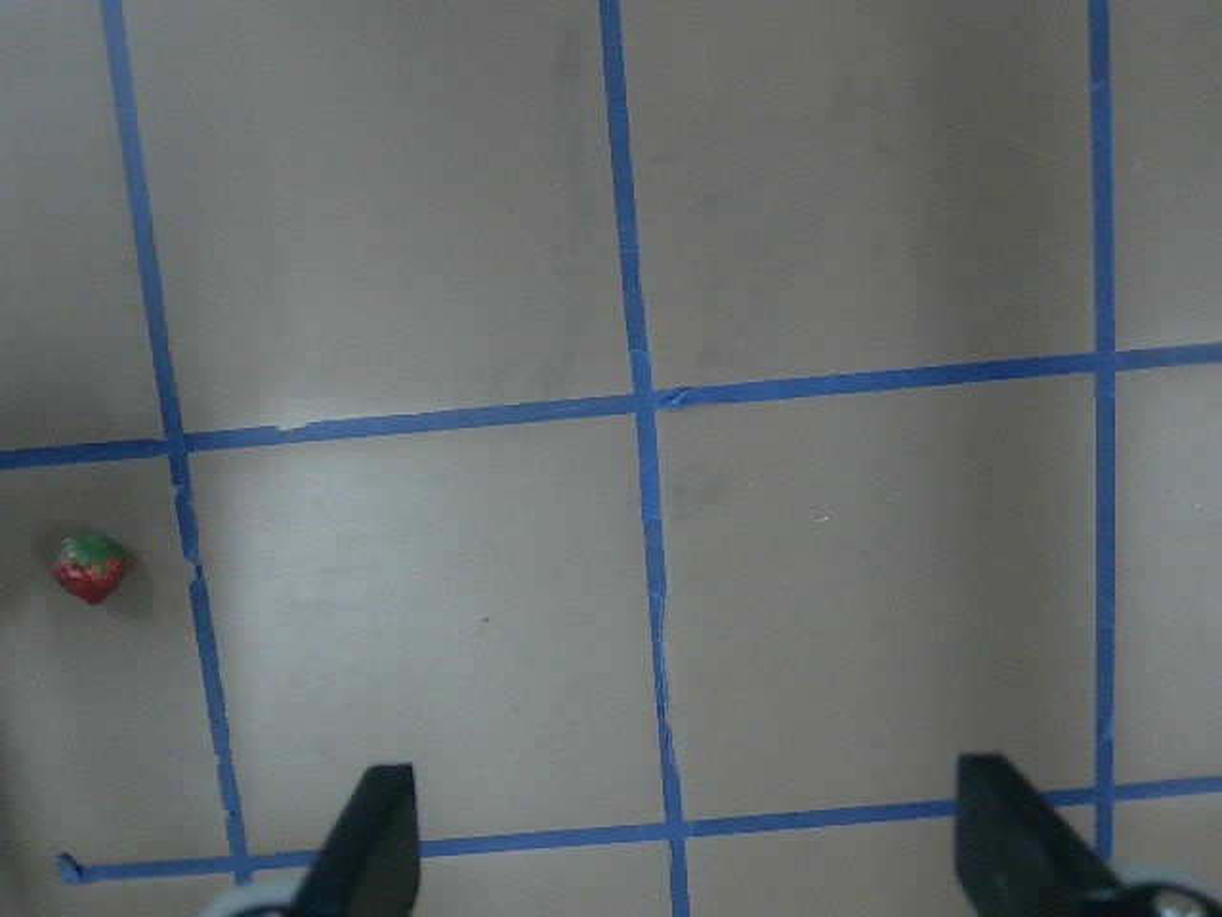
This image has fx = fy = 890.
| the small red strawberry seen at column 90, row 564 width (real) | 32mm. |
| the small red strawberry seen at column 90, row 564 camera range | 441mm. |
